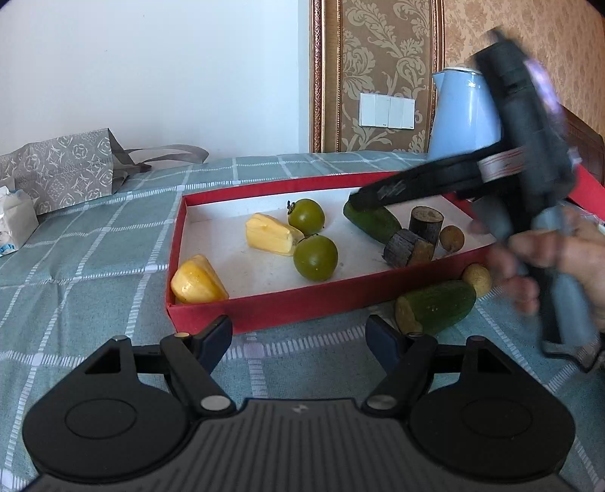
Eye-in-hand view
Q1. Calculate the distance from the small brown fruit seen at (477, 274) to the worktop seen at (95, 273). In metres, please. Leave out the unit.
A1. 0.352

Q2. Estimate the distance that separates the red tray seen at (265, 310) and point (342, 51). In metres, please. Leave out the unit.
A2. 0.666

Q3. Distance from point (369, 197) to point (317, 260) (metres)? Leave out the unit.
A3. 0.061

